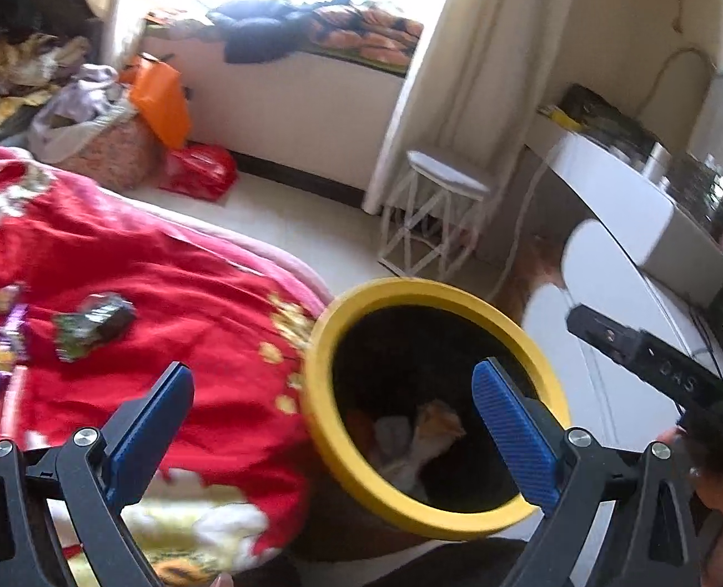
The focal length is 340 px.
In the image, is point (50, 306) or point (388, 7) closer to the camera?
point (50, 306)

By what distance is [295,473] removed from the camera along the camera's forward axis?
0.225 metres

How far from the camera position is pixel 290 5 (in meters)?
1.037

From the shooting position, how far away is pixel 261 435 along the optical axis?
222 millimetres

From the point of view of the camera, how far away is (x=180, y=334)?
0.246 metres

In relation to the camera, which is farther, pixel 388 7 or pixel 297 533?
pixel 388 7

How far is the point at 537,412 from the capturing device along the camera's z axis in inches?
3.24

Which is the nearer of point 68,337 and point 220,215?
point 68,337

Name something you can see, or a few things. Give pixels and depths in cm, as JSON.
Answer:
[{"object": "red blanket", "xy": [196, 309], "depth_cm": 27.0}, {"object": "plastic bag", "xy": [418, 436], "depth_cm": 43.4}]

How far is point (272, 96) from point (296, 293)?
51.52 inches

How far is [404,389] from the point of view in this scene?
442 millimetres

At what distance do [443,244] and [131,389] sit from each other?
3.490 feet

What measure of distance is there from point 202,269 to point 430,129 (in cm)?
112.5

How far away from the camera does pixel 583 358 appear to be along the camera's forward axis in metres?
0.565

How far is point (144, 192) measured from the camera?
3.941 feet

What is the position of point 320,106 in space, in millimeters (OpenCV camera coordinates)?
(-163, -793, 1291)

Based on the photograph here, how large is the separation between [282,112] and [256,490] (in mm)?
1492

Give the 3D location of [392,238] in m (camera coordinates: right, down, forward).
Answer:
(0.125, -0.215, 1.332)
